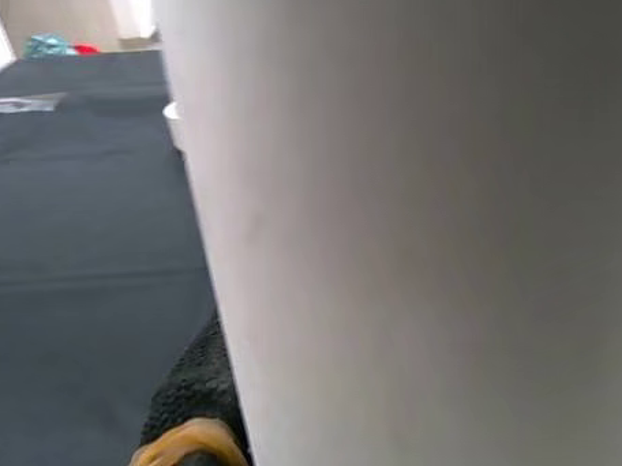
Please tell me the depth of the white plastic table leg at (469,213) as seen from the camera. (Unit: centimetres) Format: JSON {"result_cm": 4.1}
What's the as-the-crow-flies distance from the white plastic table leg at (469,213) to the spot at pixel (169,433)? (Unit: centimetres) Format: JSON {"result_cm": 4.2}
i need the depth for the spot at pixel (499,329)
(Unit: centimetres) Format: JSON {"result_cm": 4.6}
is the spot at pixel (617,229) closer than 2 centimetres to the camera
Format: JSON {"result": false}
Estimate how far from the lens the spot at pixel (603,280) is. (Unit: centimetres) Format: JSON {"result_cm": 4.3}
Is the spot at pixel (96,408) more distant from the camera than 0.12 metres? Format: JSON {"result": true}
